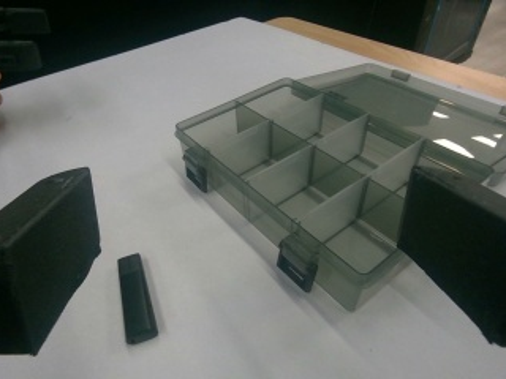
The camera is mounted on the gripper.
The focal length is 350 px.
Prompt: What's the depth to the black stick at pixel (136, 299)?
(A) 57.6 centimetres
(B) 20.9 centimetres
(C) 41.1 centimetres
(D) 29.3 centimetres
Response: B

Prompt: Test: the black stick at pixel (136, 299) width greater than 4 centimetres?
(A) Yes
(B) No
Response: B

